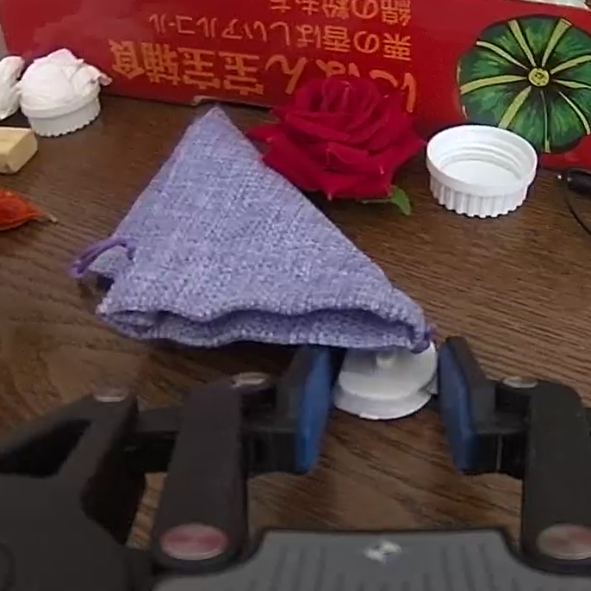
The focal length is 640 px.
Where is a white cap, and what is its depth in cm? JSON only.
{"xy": [480, 171], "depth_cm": 23.2}
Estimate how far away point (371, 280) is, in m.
0.165
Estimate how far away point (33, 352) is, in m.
0.174
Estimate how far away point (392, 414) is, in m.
0.157
